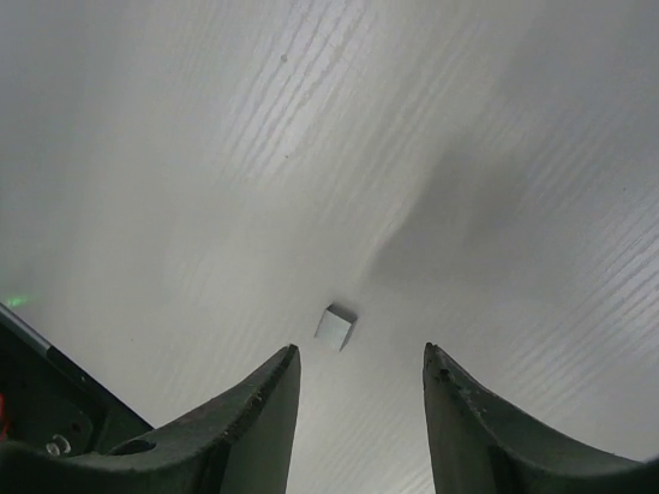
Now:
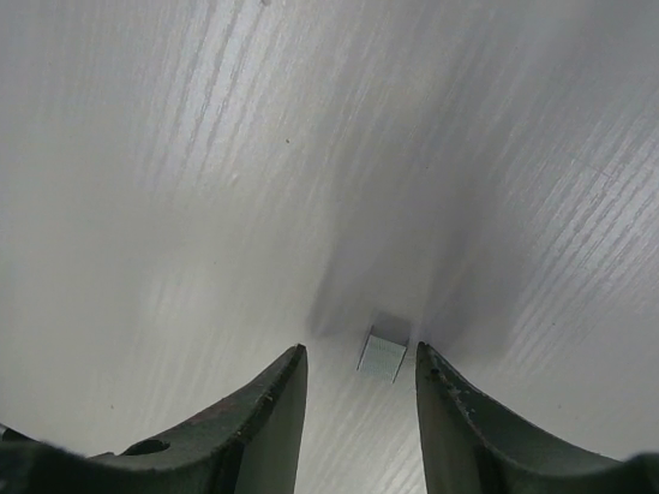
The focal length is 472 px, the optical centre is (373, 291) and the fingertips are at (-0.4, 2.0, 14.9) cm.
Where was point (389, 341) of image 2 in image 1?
[339, 317]
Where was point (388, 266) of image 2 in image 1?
[344, 259]
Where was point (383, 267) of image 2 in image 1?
[341, 259]
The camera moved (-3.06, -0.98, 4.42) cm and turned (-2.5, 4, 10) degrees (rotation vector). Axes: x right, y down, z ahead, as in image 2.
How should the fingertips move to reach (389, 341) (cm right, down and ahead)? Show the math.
In image 1: (339, 317)
Lens distortion: small
With the camera's turn undone = (339, 317) rotated by (2.5, -4, -10) degrees = (309, 305)
Disparity in x = 309 - 389 = -80 px
Pixels from centre = 309 - 373 = -64 px
Depth = (focal length × move right - pixels from centre × move ahead) / disparity = (472 × (-3.06) - (-64) × 4.42) / (-80) = (-1444.32 - (-282.88)) / (-80) = -1161.44 / (-80) = 14.5 cm
Right of the camera = (x - centre x) × depth / focal length = (389 - 373) × 14.5 / 472 = 0.5 cm
Down from the camera = (y - centre y) × depth / focal length = (341 - 291) × 14.5 / 472 = 1.5 cm
From the fingertips = (right, down, depth) - fingertips = (0.5, 1.5, 14.5) - (-0.4, 2.0, 14.9) = (0.9, -0.5, -0.4) cm
Between the fingers? yes
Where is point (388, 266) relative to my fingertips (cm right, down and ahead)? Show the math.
In image 1: (344, 259)
Lens distortion: small
With the camera's turn undone = (344, 259) rotated by (2.5, -4, -10) degrees = (304, 247)
Disparity in x = 304 - 388 = -84 px
Pixels from centre = 304 - 373 = -69 px
Depth = (focal length × move right - pixels from centre × move ahead) / disparity = (472 × (-3.06) - (-69) × 4.42) / (-84) = (-1444.32 - (-304.98)) / (-84) = -1139.34 / (-84) = 13.6 cm
Right of the camera = (x - centre x) × depth / focal length = (388 - 373) × 13.6 / 472 = 0.4 cm
Down from the camera = (y - centre y) × depth / focal length = (266 - 291) × 13.6 / 472 = -0.7 cm
From the fingertips = (right, down, depth) - fingertips = (0.4, -0.7, 13.6) - (-0.4, 2.0, 14.9) = (0.8, -2.7, -1.3) cm
Between the fingers? no
